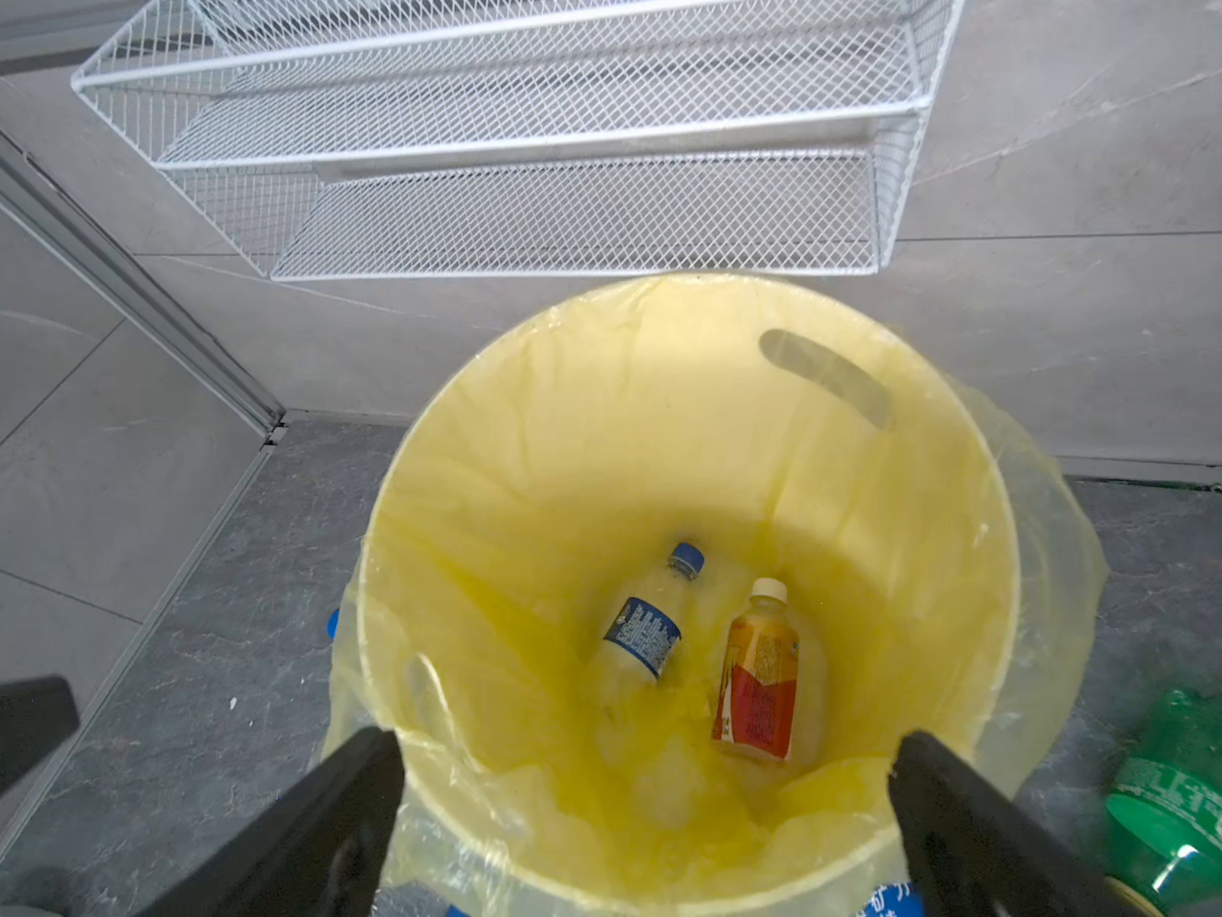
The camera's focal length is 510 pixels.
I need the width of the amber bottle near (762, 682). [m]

approximately 0.058 m

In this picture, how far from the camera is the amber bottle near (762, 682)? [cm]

approximately 39.4 cm

